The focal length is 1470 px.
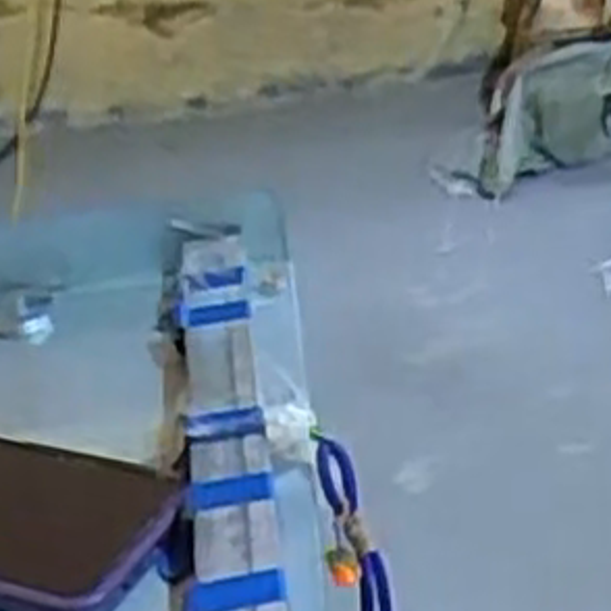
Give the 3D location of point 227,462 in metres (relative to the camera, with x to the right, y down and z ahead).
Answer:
(-0.029, 0.058, 0.547)

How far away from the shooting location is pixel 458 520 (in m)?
1.84

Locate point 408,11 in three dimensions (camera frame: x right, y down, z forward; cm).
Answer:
(18.4, -52.3, 267.9)

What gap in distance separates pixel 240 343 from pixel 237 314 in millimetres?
31

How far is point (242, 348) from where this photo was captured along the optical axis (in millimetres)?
609

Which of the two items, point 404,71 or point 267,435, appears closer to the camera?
point 267,435

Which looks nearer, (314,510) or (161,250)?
(314,510)

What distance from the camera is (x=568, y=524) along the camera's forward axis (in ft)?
5.98

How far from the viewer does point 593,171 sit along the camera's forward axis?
8.311 feet

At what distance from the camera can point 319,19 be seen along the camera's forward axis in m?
2.61

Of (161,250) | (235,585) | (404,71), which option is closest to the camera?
(235,585)

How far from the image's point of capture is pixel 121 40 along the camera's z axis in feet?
8.84

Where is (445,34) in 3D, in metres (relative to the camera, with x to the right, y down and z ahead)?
(0.256, -0.492, 2.728)

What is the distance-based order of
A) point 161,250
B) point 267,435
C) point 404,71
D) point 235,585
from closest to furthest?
point 235,585, point 267,435, point 161,250, point 404,71

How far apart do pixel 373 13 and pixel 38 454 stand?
2141 millimetres

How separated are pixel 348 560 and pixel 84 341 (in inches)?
7.06

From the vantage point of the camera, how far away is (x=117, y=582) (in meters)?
0.52

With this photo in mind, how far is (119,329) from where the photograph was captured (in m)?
0.68

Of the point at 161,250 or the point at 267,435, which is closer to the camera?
the point at 267,435

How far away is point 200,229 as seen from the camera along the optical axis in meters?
0.70

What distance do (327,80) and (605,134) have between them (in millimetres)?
512

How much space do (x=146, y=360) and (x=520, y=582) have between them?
47.73 inches

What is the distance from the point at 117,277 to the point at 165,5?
214.6cm
